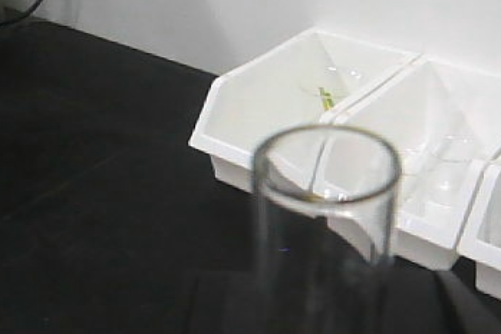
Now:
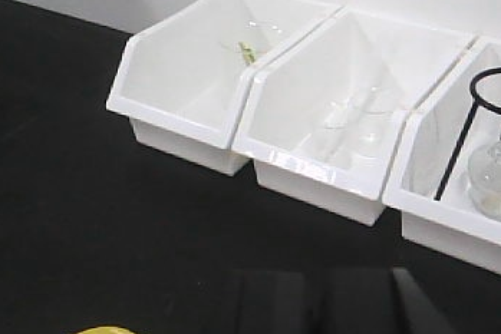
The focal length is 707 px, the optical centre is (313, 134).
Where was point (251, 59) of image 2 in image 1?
[330, 103]
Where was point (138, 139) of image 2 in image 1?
[217, 176]
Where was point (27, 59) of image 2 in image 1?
[116, 95]
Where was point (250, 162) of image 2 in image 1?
hidden
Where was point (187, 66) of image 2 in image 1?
[267, 108]
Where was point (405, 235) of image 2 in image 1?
[480, 287]
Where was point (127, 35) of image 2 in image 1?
[212, 76]
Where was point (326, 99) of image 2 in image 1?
[402, 145]
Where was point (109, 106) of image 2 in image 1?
[192, 143]
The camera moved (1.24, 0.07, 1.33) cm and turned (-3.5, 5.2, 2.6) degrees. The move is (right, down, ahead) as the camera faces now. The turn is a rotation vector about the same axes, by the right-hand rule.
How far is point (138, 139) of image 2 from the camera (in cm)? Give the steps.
Match in image 1: (217, 176)
Lens distortion: small
Without the rotation = (217, 176) rotated by (3.5, -5.2, -2.6) degrees = (152, 139)
Shift in x = 152 − 138 = 14 px
Pixels from centre = 152 − 313 = -161 px
Depth = (focal length × move right − pixels from centre × move ahead) ÷ shift = (707 × 1.24 − (-161) × 1.33) ÷ 14 = (876.68 − (-214.13)) ÷ 14 = 1090.81 ÷ 14 = 77.9 cm
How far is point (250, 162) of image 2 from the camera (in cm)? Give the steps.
Match in image 1: hidden, so can't triangulate
Depth by eye ≈ 75.0 cm
